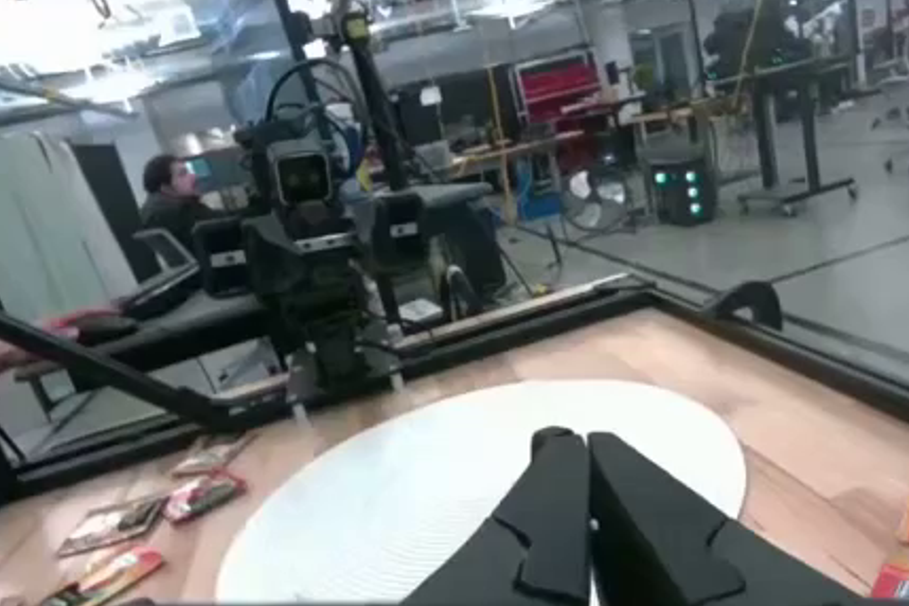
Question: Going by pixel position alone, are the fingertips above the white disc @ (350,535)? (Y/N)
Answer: Y

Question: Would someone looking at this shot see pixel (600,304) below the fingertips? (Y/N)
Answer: N

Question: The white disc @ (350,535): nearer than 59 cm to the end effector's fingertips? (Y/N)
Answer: Y

